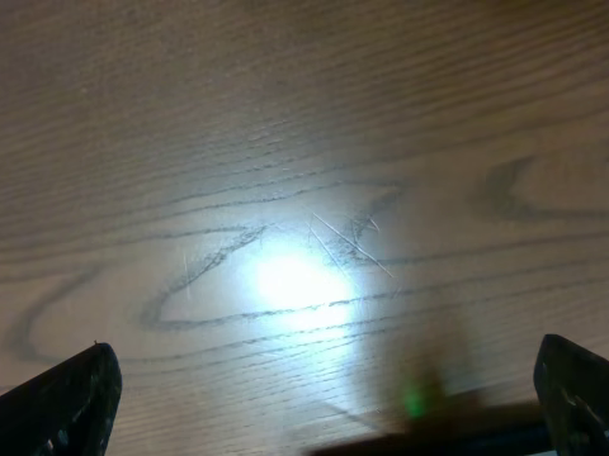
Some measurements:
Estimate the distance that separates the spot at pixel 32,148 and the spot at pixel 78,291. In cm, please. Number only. 9.4
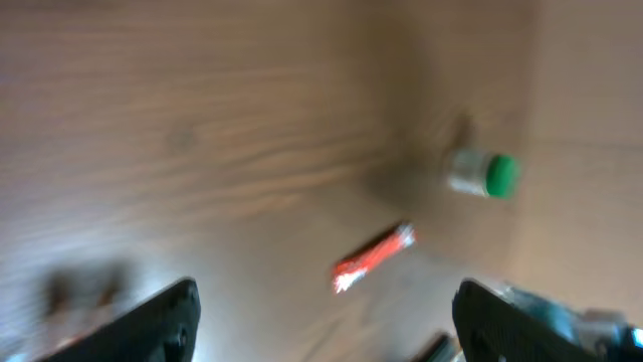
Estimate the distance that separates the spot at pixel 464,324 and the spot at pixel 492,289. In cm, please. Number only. 79.6
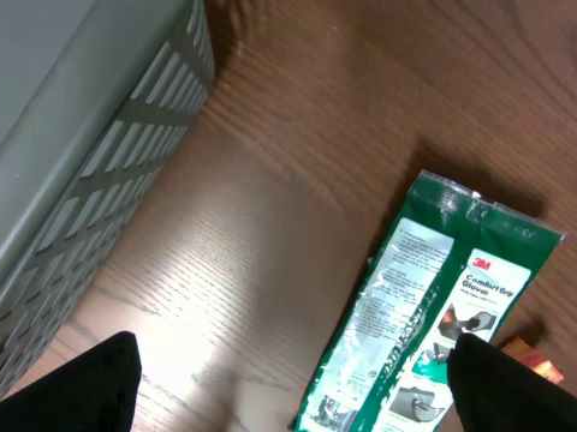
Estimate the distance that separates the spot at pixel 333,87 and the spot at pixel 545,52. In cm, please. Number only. 19.7
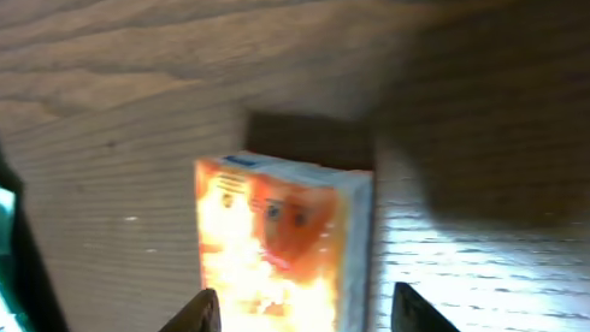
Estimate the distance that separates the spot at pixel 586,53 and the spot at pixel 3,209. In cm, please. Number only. 27.9
